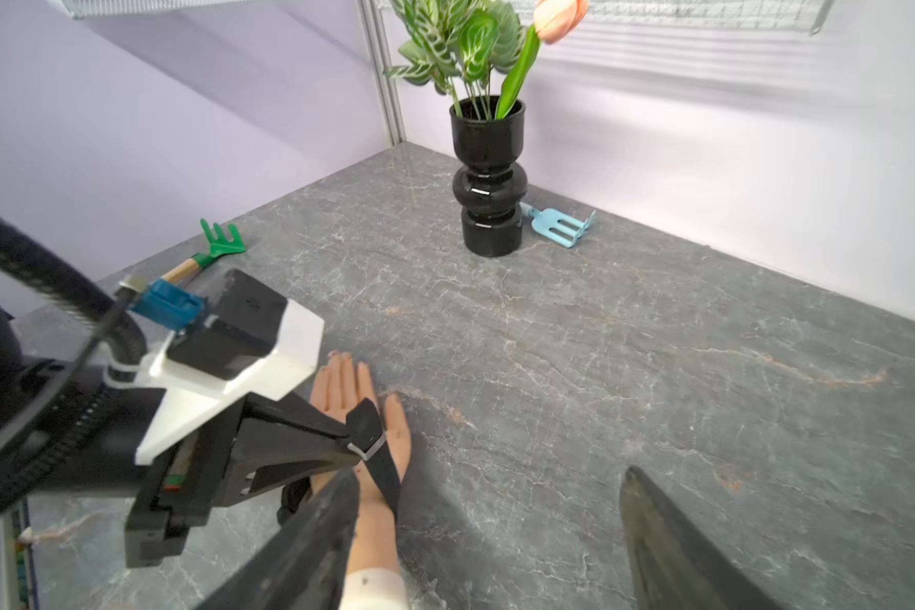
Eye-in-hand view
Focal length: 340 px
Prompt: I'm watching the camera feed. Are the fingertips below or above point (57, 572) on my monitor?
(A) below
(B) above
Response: B

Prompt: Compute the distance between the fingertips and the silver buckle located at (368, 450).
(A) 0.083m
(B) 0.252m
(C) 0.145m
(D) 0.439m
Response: C

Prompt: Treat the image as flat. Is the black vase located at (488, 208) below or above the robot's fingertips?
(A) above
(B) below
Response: A

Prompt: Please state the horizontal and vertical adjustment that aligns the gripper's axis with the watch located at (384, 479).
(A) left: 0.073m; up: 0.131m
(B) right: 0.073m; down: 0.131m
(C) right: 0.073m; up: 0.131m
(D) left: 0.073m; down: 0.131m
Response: D

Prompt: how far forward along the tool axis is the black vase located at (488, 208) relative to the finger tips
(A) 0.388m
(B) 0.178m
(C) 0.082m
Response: A

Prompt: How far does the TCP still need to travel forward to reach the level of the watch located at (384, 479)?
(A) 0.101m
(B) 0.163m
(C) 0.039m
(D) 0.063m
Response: A

